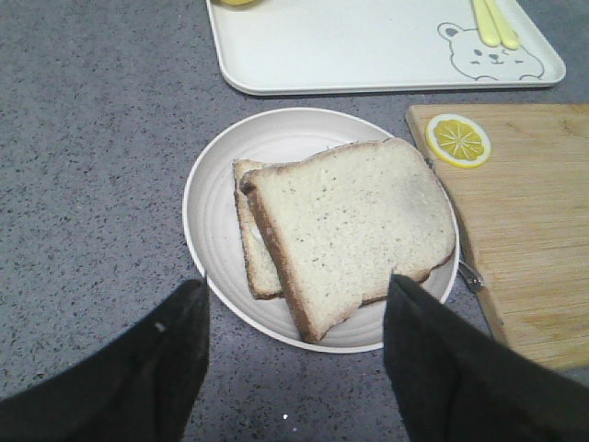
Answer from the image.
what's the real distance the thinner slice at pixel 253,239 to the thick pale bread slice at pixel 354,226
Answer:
roughly 69 mm
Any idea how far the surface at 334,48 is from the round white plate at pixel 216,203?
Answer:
roughly 228 mm
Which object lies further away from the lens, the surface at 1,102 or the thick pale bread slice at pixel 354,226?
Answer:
the surface at 1,102
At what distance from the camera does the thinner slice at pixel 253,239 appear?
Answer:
roughly 308 mm
